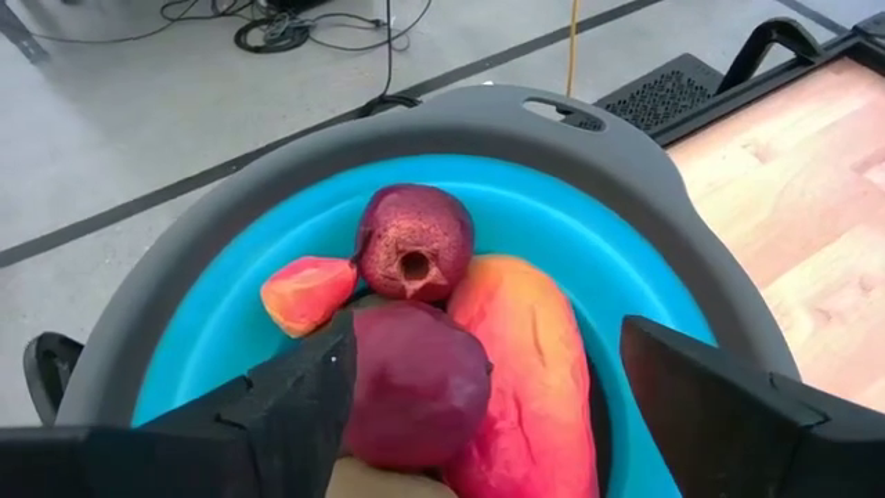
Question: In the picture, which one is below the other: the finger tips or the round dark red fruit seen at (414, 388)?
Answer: the round dark red fruit seen at (414, 388)

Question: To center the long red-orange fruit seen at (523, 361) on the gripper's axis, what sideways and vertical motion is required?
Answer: right 15 mm, down 28 mm

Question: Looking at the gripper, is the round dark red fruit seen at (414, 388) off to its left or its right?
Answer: left

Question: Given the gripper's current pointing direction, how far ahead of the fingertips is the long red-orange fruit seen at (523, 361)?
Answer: ~29 mm

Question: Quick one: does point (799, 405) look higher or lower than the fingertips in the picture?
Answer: lower

